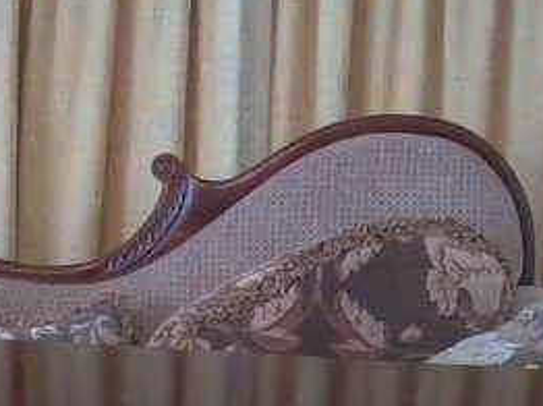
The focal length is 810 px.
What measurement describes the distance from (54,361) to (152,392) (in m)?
0.094

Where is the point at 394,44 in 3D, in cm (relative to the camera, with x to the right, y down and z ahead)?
(34.4, -44.7, 238.1)

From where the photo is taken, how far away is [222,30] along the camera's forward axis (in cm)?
228.5

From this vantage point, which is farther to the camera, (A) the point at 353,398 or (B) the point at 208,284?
(B) the point at 208,284

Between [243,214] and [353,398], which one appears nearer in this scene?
[353,398]

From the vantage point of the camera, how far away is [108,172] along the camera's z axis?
2330 millimetres

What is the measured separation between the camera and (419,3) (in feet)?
7.761

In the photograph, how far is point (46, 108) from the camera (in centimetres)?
233.1

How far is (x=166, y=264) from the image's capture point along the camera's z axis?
1.787 meters

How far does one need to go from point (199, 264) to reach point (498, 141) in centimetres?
104.2

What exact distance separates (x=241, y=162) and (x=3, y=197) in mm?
684

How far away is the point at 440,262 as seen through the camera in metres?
1.549

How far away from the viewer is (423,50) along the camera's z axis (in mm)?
2374

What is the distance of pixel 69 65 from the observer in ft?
7.623

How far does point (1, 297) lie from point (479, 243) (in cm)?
99.1

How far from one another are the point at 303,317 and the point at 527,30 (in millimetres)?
1269

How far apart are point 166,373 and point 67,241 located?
185.8cm

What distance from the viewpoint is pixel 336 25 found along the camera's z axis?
2341 millimetres

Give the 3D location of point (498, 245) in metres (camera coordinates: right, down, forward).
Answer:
(0.480, 0.093, 1.779)

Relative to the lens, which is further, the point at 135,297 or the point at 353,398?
the point at 135,297

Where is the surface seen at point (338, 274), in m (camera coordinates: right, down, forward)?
(0.125, 0.136, 1.548)
